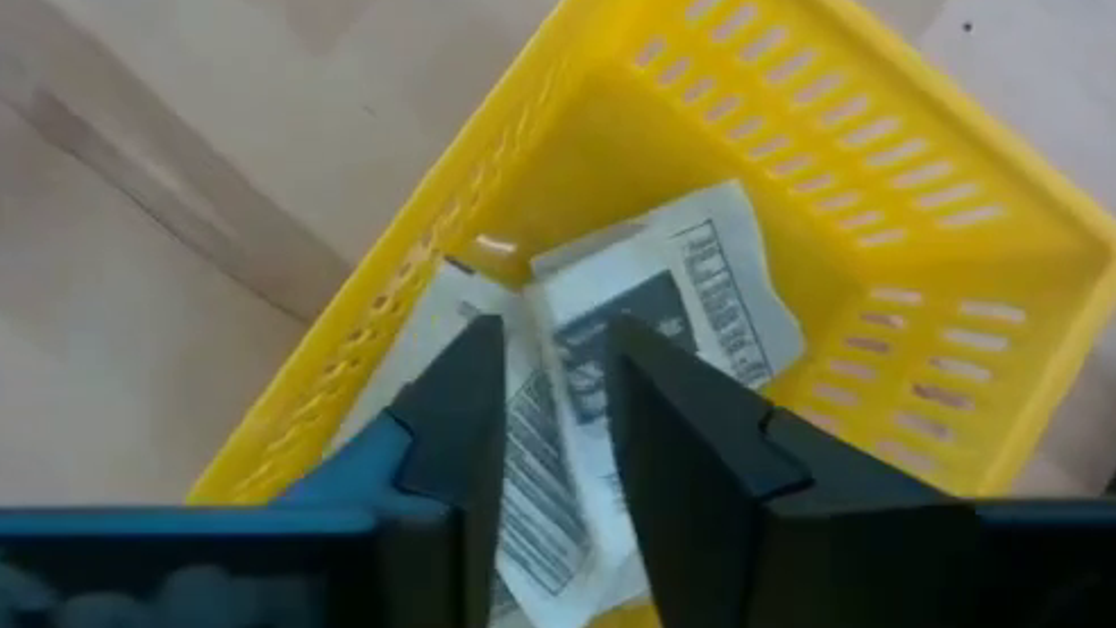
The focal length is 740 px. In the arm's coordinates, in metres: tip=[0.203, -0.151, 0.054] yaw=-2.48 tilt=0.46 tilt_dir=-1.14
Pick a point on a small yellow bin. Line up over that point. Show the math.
Small yellow bin: at (708, 73)
Where the gripper would land: (529, 336)
Gap right in the picture: about 0.039 m
Gap up in the picture: about 0.057 m
Picture right, in the arm's axes = (cos(yaw), sin(yaw)) = (cos(-2.48), sin(-2.48)) = (-0.789, -0.614)
Picture up, in the arm's axes = (-sin(yaw), cos(yaw)) = (0.614, -0.789)
Move = gap right * picture right + gap up * picture up = 0.039 * (-0.789, -0.614) + 0.057 * (0.614, -0.789) = (0.004, -0.069) m
Target = tip + move = (0.203, -0.151) + (0.004, -0.069) = (0.207, -0.220) m
Length of the move = sqrt(0.004^2 + (-0.069)^2) = 0.069 m
Already lined up (within 0.02 m)? 0.069 >= 0.02, so no
